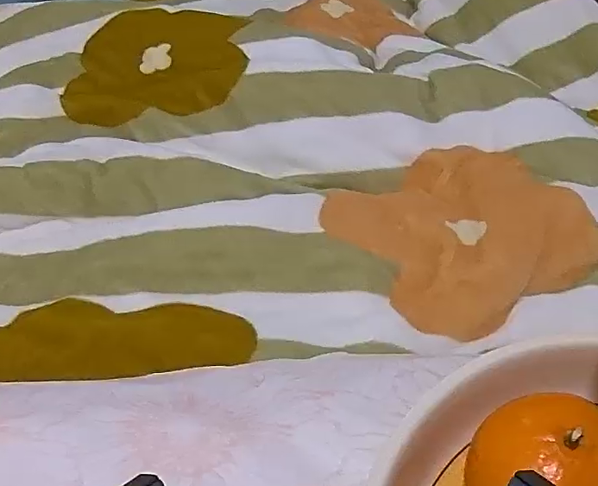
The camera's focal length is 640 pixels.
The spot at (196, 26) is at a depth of 84.2 centimeters.
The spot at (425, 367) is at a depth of 30.0 centimeters.
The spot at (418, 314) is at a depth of 54.6 centimeters.
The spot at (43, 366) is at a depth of 51.6 centimeters.
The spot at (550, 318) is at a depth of 54.8 centimeters.
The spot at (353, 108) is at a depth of 71.9 centimeters.
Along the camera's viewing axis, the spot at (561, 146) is 68.0 centimeters out.
